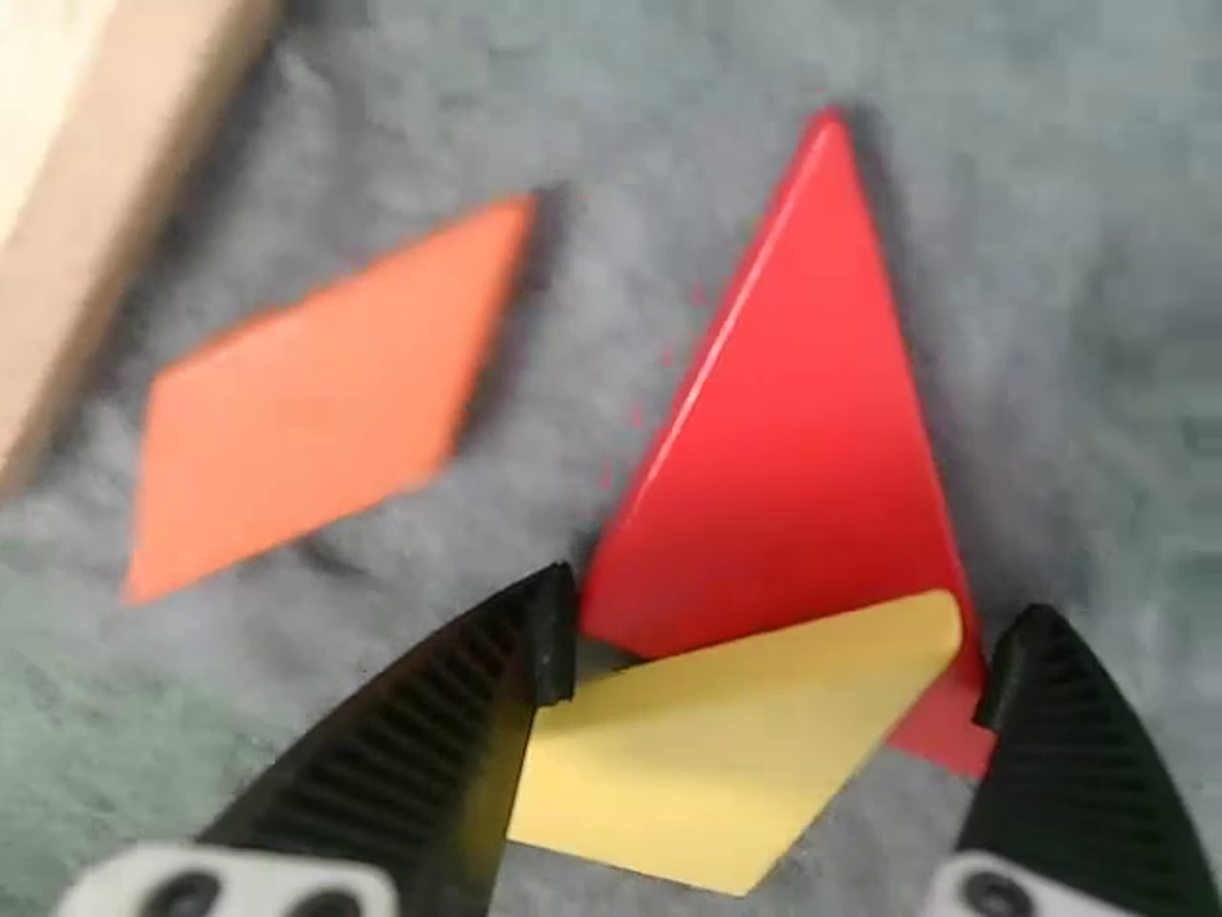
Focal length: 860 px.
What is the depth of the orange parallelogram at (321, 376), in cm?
10.8
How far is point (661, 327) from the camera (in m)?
0.110
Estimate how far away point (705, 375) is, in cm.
10.6
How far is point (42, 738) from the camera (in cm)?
14.5
